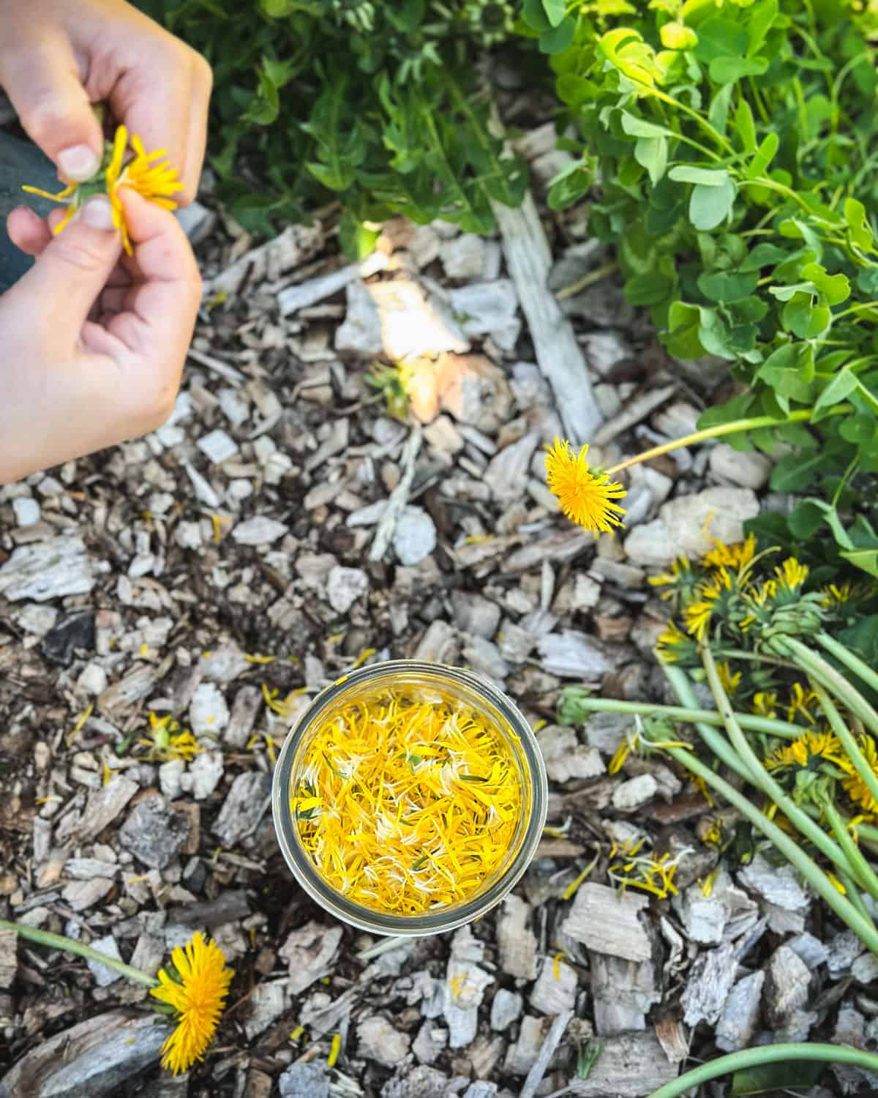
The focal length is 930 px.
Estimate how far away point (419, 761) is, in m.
0.287
